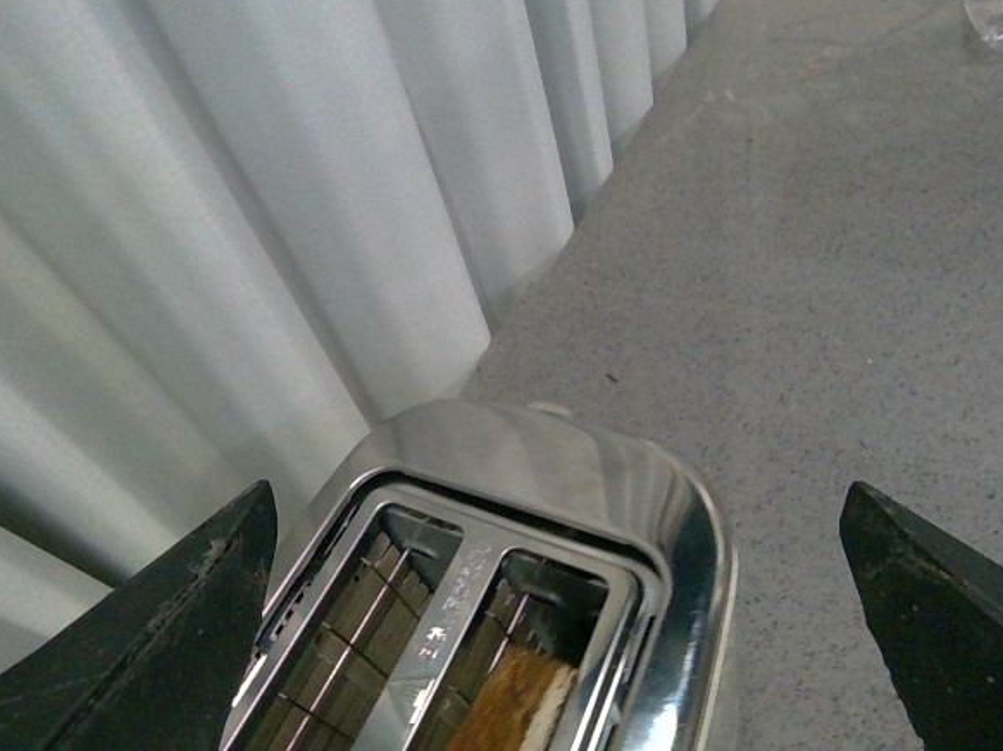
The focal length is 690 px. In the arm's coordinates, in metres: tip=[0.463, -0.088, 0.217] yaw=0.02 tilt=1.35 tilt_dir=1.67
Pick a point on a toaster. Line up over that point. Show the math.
Toaster: at (481, 531)
Where the gripper would land: (668, 742)
Offset right in the picture ≈ -0.052 m
Offset up in the picture ≈ 0.070 m
Picture right, in the arm's axes = (cos(yaw), sin(yaw)) = (cos(0.02), sin(0.02)) = (1.000, 0.020)
Picture up, in the arm's axes = (-sin(yaw), cos(yaw)) = (-0.020, 1.000)
Move = offset right × picture right + offset up × picture up = -0.052 × (1.000, 0.020) + 0.070 × (-0.020, 1.000) = (-0.053, 0.069) m
Target = tip + move = (0.463, -0.088) + (-0.053, 0.069) = (0.410, -0.019) m
Length of the move = √((-0.053)² + 0.069²) = 0.087 m
Lined up before the move (within 0.02 m)? 0.087 ≥ 0.02, so no
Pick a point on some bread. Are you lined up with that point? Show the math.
Bread: at (519, 700)
Where the gripper would land: (668, 742)
Offset right in the picture ≈ -0.041 m
Offset up in the picture ≈ 0.015 m
Picture right, in the arm's axes = (cos(yaw), sin(yaw)) = (cos(0.02), sin(0.02)) = (1.000, 0.020)
Picture up, in the arm's axes = (-sin(yaw), cos(yaw)) = (-0.020, 1.000)
Move = offset right × picture right + offset up × picture up = -0.041 × (1.000, 0.020) + 0.015 × (-0.020, 1.000) = (-0.041, 0.014) m
Target = tip + move = (0.463, -0.088) + (-0.041, 0.014) = (0.422, -0.074) m
Length of the move = √((-0.041)² + 0.014²) = 0.043 m
Lined up (within 0.02 m)? 0.043 ≥ 0.02, so no
